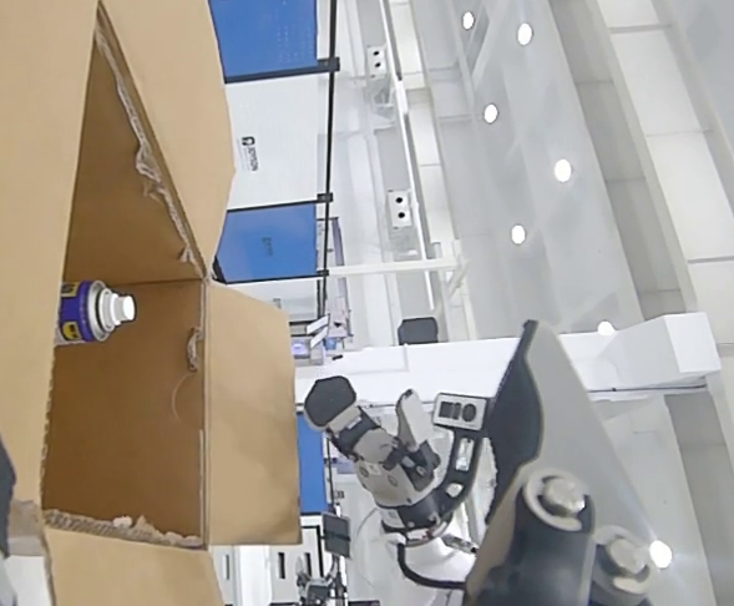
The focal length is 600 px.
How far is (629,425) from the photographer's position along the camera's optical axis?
569.8 centimetres

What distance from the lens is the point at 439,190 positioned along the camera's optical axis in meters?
6.834

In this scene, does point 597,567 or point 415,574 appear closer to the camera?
point 597,567

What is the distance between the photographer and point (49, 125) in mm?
161

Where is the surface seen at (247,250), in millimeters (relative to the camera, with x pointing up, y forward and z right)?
(428, 4743, -948)

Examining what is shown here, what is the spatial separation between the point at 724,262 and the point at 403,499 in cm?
497.3

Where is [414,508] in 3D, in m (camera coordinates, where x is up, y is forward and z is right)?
(-0.184, 0.555, 0.041)

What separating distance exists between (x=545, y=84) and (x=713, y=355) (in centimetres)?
289.0

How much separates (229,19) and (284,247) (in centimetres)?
219.7

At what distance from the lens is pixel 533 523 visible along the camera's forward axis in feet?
0.276

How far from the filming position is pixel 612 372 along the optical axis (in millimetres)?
5134

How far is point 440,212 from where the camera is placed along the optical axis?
22.315ft

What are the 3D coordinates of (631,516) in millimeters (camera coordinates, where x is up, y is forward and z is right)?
(-30, 92, 36)

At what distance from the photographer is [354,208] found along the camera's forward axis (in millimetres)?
6648

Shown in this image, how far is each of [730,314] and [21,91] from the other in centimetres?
529.9

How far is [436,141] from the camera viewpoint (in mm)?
6910

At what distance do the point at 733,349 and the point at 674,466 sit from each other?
115.0 cm

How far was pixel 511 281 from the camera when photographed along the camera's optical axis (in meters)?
6.551

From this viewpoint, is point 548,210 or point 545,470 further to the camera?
point 548,210

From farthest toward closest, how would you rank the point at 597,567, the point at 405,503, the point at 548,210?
the point at 548,210 > the point at 405,503 > the point at 597,567

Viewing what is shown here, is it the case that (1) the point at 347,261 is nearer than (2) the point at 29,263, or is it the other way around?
(2) the point at 29,263

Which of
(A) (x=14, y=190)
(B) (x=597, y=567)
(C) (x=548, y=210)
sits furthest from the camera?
(C) (x=548, y=210)

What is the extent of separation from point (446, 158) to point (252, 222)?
3103 millimetres
